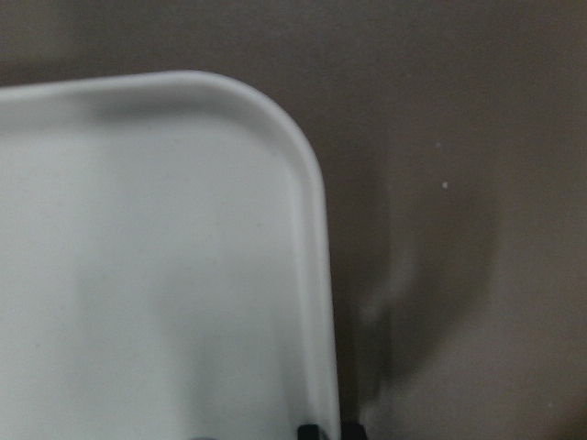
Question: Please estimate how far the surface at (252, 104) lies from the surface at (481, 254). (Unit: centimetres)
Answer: 8

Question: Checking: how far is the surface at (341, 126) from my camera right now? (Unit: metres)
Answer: 0.12

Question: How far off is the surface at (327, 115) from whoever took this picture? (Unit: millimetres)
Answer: 119

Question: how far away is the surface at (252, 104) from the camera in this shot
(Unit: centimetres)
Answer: 12

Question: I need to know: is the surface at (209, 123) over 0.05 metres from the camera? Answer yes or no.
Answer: yes

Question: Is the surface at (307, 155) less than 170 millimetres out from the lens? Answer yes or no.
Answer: yes

